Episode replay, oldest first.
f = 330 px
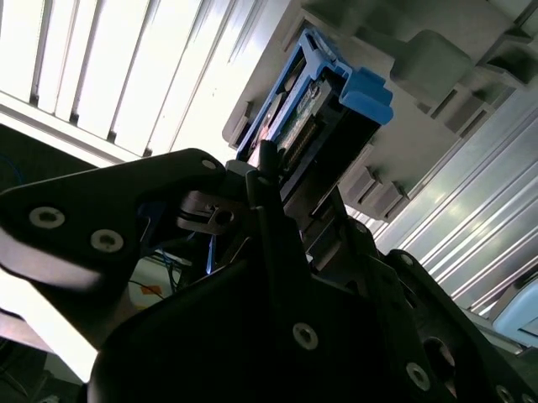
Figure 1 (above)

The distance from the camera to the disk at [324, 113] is 12.6 cm.
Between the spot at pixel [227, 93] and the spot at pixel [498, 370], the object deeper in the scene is the spot at pixel [227, 93].
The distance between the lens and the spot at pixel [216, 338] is 6.7 cm.
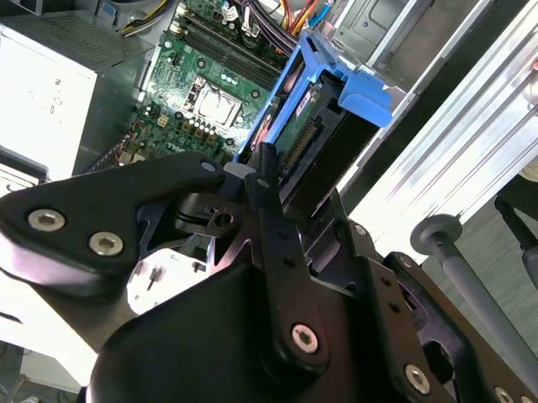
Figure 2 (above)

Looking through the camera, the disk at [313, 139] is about 12.8 cm away.
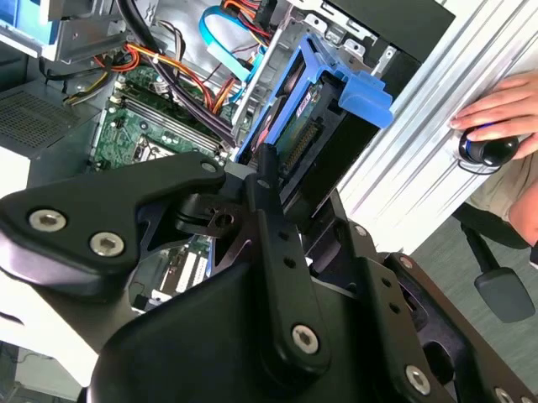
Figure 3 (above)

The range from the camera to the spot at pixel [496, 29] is 38.4 cm.
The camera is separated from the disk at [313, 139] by 12.7 cm.
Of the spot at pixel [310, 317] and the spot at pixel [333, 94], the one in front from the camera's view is the spot at pixel [310, 317].
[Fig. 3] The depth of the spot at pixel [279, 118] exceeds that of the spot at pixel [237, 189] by 4.0 cm.
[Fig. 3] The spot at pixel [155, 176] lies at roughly 9.3 cm from the camera.
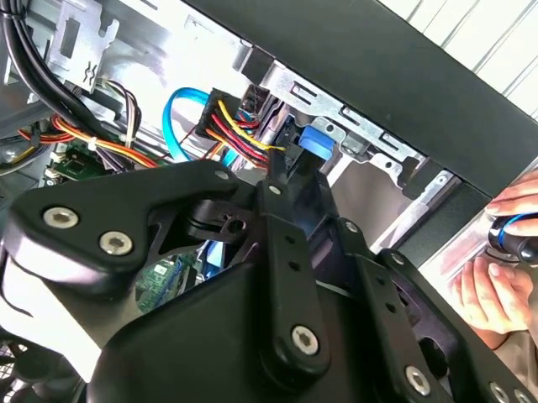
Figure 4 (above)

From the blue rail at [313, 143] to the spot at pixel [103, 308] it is 11.4 cm.
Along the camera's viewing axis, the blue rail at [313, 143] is 15.5 cm out.
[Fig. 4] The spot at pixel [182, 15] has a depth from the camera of 12.2 cm.
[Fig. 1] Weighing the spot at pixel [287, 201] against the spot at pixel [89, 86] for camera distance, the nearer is the spot at pixel [287, 201].
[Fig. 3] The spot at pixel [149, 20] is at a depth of 33.4 cm.
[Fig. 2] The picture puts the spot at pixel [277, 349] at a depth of 6.1 cm.
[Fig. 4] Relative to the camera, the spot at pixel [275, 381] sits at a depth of 6.2 cm.
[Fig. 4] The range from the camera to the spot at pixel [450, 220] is 16.1 cm.
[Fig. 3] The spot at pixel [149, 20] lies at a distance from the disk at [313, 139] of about 29.4 cm.
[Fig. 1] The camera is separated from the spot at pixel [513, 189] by 36.2 cm.
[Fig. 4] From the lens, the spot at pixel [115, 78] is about 29.7 cm away.
